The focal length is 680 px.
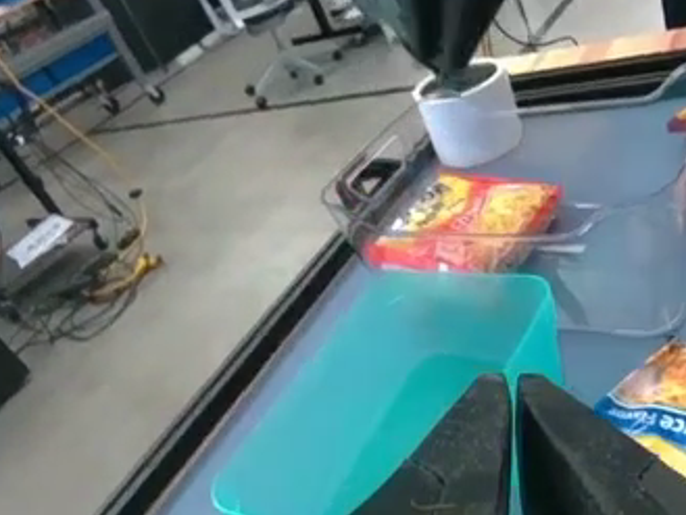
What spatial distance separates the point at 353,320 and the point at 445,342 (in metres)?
0.066

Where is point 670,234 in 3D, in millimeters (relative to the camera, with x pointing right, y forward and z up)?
(179, 348, 13)

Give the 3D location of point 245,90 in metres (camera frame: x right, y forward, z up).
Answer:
(-0.625, 4.663, 1.099)

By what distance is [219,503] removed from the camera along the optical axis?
0.328 metres

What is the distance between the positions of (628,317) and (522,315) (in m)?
0.067

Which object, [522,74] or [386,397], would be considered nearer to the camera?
[386,397]

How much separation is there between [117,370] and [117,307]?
1.514 feet

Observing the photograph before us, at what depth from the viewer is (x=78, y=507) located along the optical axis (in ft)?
6.240

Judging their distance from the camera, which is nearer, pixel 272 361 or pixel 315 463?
pixel 315 463

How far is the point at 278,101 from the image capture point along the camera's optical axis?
14.001 feet

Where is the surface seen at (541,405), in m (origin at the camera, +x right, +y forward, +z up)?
(0.027, 0.087, -0.020)

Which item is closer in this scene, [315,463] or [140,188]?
[315,463]

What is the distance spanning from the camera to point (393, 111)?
3.342m

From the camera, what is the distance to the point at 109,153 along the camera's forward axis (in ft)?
15.584

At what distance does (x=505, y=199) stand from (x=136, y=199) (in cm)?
349.5

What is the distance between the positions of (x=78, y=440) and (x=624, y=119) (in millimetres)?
2006

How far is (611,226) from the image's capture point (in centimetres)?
34.0

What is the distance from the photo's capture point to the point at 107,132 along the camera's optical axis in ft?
17.083

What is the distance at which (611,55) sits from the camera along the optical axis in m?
0.736

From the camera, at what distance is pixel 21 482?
2.114 meters

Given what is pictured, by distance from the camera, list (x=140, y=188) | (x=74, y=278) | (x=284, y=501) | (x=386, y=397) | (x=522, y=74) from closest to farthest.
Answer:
(x=284, y=501)
(x=386, y=397)
(x=522, y=74)
(x=74, y=278)
(x=140, y=188)

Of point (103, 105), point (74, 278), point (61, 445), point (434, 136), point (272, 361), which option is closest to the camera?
point (272, 361)
